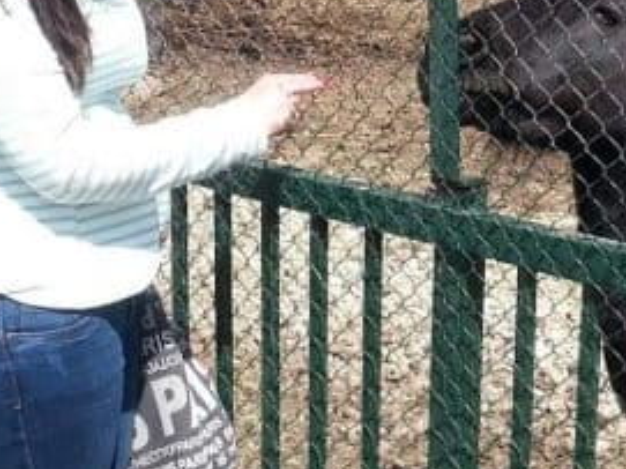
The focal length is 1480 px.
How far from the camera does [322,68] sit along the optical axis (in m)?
6.27

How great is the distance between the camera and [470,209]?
2511 mm

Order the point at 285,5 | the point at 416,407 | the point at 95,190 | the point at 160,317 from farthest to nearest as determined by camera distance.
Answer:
the point at 285,5, the point at 416,407, the point at 160,317, the point at 95,190

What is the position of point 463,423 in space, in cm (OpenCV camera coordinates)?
(27, 34, 265)

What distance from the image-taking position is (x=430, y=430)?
272 cm

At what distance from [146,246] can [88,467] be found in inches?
13.8

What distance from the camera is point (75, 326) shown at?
2.21m

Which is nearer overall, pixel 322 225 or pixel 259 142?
pixel 259 142

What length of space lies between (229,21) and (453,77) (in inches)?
177

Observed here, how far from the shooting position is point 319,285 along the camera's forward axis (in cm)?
277

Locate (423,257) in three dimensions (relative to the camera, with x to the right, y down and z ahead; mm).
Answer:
(460, 95, 6133)

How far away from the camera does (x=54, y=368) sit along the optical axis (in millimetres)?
2206

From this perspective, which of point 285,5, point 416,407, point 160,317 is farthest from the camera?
point 285,5

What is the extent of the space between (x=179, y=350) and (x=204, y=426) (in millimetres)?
137

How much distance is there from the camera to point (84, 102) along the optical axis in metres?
2.12

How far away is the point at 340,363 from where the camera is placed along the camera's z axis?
521 cm

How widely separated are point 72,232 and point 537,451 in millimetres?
2664

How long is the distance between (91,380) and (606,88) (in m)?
1.09

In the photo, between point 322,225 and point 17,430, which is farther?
point 322,225

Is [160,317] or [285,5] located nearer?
[160,317]

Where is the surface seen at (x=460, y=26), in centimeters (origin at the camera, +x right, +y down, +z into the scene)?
(26, -37, 262)

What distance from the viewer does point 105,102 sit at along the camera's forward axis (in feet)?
7.14

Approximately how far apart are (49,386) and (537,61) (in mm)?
1058
